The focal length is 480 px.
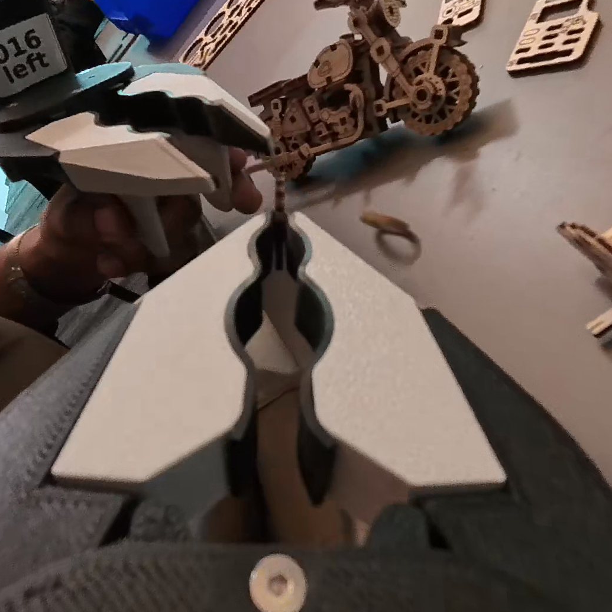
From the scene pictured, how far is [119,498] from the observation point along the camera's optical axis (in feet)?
0.211

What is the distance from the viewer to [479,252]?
168mm

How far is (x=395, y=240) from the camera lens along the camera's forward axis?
0.195 m

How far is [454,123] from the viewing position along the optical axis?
191mm

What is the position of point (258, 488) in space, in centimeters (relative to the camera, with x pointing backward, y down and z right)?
(-18.9, 6.7, -1.9)

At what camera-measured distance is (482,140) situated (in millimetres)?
186

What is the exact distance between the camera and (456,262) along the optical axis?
172 mm

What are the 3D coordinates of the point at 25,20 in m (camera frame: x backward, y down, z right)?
(-0.207, -0.137, -0.134)

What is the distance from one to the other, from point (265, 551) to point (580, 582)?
36mm

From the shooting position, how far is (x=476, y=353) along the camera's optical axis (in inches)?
3.45

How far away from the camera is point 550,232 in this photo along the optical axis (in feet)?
0.505

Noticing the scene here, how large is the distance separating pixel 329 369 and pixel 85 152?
12.8 centimetres

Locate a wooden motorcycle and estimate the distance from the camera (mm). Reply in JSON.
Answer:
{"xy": [372, 77], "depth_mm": 196}
